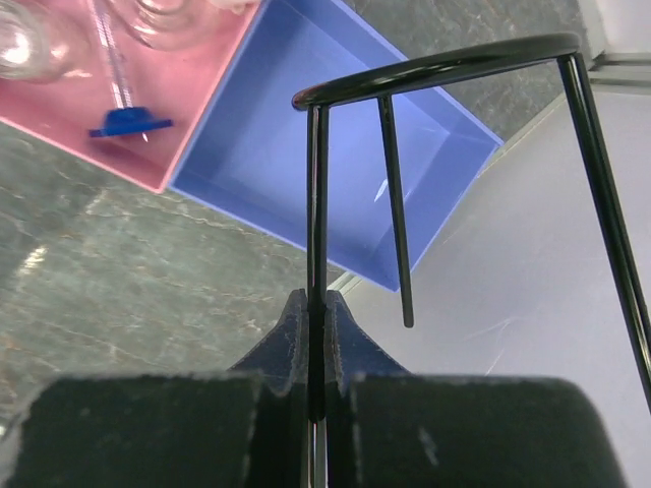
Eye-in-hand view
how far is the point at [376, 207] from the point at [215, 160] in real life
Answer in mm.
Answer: 169 mm
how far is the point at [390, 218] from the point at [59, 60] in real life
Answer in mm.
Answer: 308 mm
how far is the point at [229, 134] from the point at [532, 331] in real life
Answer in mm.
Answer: 303 mm
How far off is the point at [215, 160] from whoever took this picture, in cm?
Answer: 34.5 cm
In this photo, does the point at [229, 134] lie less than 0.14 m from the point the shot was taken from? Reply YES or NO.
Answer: NO
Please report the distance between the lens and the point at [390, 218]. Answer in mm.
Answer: 425 mm
